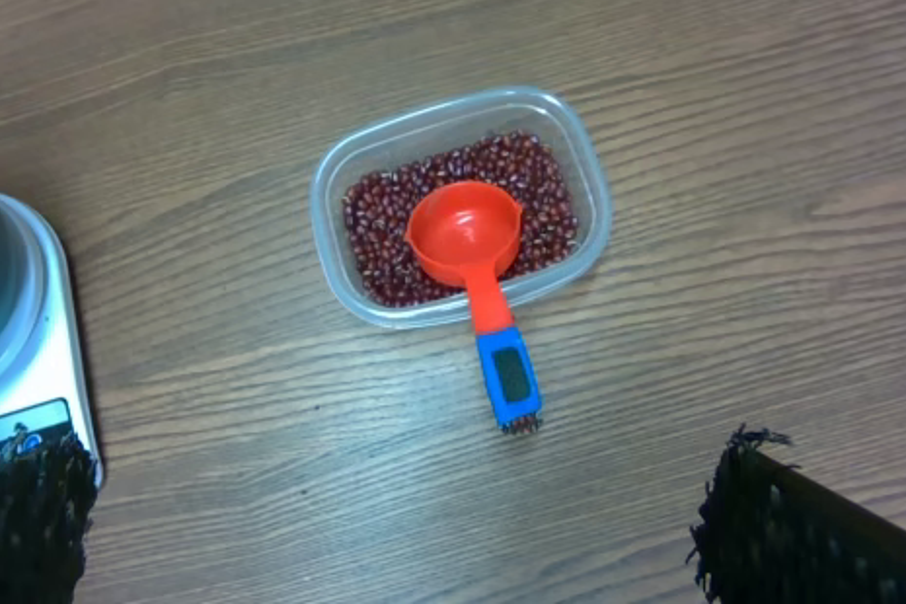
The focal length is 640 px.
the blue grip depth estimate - 305 mm.
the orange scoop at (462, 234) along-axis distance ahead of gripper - 279 mm.
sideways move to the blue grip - Right: 44 mm.
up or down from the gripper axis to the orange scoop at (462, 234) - Down.
